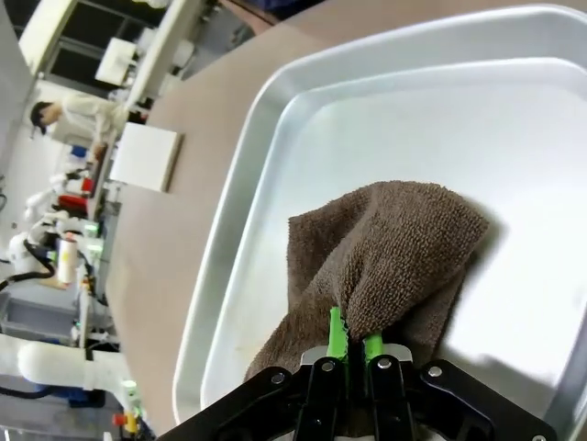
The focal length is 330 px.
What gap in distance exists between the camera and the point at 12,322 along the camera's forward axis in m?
3.465

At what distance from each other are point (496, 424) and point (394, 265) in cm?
6.8

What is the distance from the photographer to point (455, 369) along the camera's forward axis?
3.45 inches

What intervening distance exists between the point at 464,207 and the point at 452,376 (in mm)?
66

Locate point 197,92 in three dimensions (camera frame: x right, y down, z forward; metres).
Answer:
(-0.161, -0.244, 0.545)

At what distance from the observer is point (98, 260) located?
189.7 centimetres

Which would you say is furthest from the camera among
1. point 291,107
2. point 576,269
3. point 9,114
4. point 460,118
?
point 9,114

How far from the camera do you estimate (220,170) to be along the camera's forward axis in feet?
1.227

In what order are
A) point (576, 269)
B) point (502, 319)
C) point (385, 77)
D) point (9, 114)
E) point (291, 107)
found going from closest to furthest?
point (576, 269), point (502, 319), point (385, 77), point (291, 107), point (9, 114)

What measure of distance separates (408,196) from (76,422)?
3915mm

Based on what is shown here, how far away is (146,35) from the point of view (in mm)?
3925

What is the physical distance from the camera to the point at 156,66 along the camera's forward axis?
4.731 feet

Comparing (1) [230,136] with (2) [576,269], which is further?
(1) [230,136]

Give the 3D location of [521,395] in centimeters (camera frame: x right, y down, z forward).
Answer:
(9.7, 6.8, 10.3)

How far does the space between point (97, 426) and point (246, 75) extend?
376.1 cm

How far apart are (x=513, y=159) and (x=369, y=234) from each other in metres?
0.080

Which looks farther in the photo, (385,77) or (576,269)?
(385,77)

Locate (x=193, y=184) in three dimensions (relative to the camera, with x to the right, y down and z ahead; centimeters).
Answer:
(-12.7, -6.2, 43.6)

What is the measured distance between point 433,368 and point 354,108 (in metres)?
0.183

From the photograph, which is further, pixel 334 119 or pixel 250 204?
pixel 250 204

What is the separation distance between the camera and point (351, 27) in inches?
9.55

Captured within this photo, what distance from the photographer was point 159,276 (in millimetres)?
480

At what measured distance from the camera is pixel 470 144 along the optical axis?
0.148 metres
